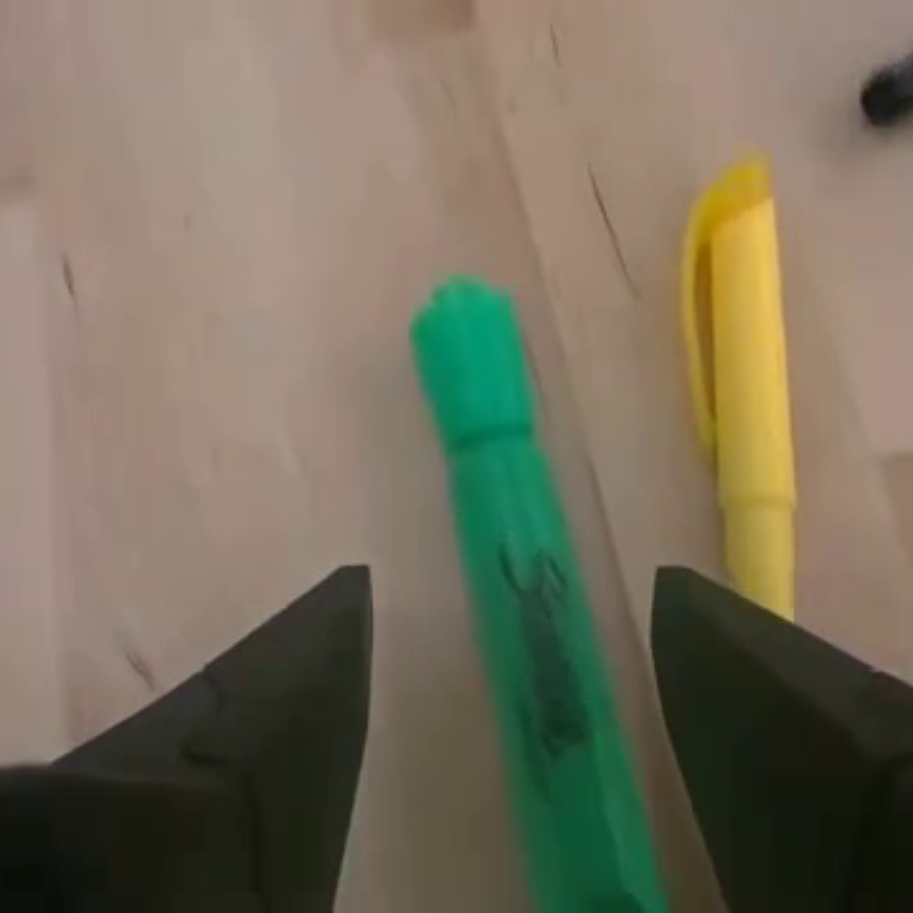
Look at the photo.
(1) Reading the image line by line, starting at the top like a page of text, which of the green marker at <500, 531> or the yellow marker at <749, 381> comes earlier?
Solution: the yellow marker
(2) To crop the yellow marker at <749, 381> out of the photo while keeping the green marker at <500, 531>, which edge should you trim from: top or bottom?
Solution: top
(3) To get rid of the yellow marker at <749, 381> with a single half-width crop, which side should I cut away, right or left?
Solution: right
(4) I want a half-size crop that includes the yellow marker at <749, 381>. Which half do I discard, left or right?
Solution: left
